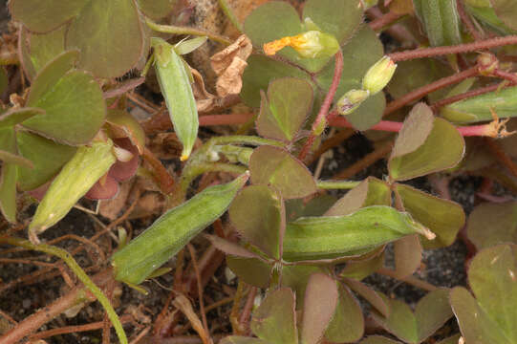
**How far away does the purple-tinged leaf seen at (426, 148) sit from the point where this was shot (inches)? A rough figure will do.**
4 inches

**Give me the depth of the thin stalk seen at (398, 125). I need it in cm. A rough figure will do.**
10 centimeters

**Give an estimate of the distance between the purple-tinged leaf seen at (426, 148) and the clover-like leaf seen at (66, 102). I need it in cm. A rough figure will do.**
3 centimeters

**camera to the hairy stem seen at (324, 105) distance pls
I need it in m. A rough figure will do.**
0.09 meters

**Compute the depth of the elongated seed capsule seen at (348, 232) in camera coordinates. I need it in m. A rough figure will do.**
0.09 meters

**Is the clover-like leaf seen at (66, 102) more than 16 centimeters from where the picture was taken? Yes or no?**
No

